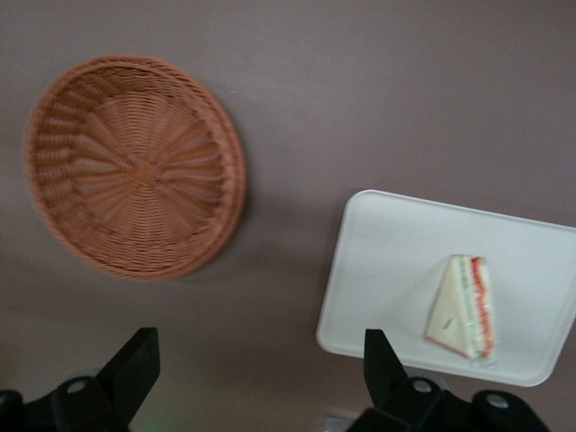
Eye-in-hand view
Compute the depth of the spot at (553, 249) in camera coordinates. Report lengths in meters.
The camera is 0.511 m from the spot at (553, 249).
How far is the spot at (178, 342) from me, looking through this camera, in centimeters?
Estimated at 57.0 cm.
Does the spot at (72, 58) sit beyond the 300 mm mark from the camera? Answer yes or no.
yes
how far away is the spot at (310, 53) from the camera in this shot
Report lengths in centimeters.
It's roughly 46.0 cm from the lens.
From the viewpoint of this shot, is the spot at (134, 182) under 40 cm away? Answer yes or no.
no
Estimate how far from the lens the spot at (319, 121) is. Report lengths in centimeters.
48.0 cm or so.
